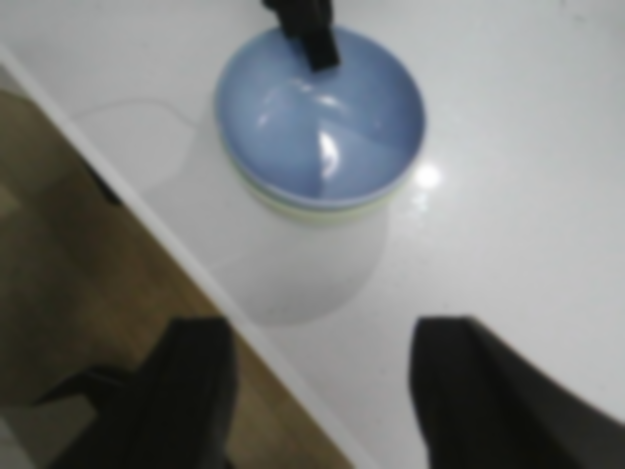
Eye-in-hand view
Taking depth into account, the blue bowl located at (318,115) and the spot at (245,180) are 3.6 in apart.
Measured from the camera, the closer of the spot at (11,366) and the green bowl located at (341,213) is the green bowl located at (341,213).
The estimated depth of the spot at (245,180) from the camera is 12.9 in.
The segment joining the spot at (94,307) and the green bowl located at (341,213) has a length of 37.7 in.
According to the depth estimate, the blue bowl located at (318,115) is 15.2 in from the camera.
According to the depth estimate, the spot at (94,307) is 44.5 in from the camera.
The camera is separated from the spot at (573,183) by 15.6 in.
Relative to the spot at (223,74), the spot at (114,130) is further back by 2.9 in.
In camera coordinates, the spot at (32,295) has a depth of 44.7 in.
